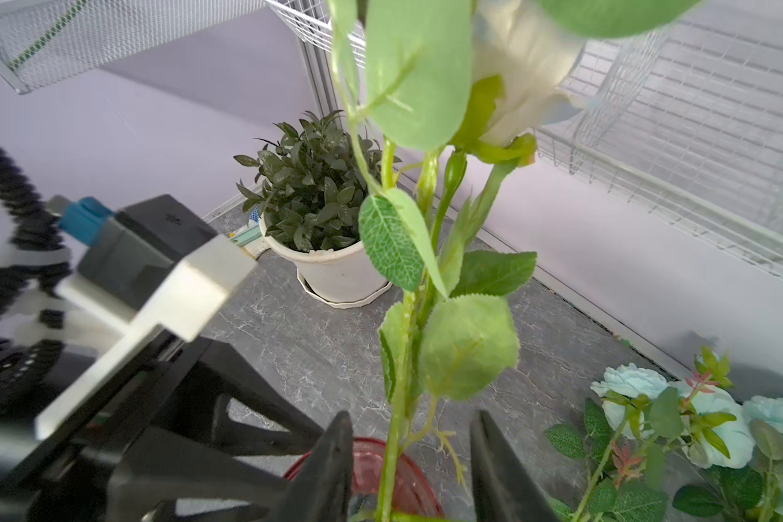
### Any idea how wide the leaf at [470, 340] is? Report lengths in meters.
roughly 0.038 metres

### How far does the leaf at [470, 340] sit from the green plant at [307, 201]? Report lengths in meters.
roughly 0.303 metres

